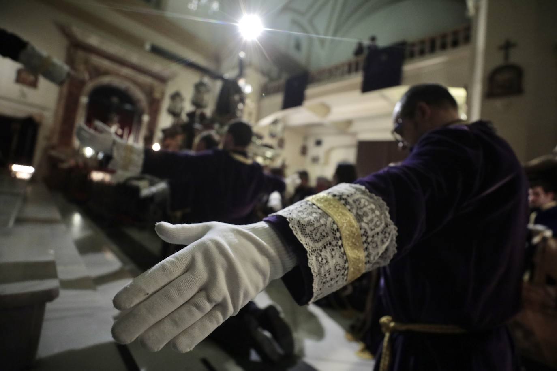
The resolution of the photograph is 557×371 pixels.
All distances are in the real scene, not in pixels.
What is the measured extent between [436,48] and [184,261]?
6954 mm

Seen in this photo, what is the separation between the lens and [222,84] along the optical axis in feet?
12.2

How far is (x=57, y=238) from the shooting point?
1493 mm

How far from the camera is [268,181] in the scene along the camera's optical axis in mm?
2045

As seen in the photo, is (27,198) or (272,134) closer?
(27,198)

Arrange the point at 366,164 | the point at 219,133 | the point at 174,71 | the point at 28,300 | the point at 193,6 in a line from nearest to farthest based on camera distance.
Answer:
the point at 28,300
the point at 366,164
the point at 219,133
the point at 193,6
the point at 174,71

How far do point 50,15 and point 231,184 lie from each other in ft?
26.4

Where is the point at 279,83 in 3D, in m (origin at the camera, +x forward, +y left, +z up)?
(8.51, -0.05, 3.52)

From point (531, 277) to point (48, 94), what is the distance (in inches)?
369

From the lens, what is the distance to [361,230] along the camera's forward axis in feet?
1.59

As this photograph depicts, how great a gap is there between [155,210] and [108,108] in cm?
817

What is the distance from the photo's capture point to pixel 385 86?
584cm

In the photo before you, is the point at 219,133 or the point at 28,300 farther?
the point at 219,133

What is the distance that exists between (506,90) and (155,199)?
556 centimetres

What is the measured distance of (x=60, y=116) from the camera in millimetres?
7031

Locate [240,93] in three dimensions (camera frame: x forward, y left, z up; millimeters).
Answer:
(3818, 585, 1417)

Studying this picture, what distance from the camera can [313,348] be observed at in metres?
1.78

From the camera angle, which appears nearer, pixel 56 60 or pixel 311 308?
pixel 56 60

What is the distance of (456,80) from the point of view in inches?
202

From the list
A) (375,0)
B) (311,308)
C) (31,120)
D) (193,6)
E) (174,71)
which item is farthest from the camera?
(174,71)

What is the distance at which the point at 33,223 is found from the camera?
5.17 ft

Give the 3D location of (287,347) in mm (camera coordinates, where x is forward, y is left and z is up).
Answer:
(1538, -54, -1006)

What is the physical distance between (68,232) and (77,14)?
27.0 feet
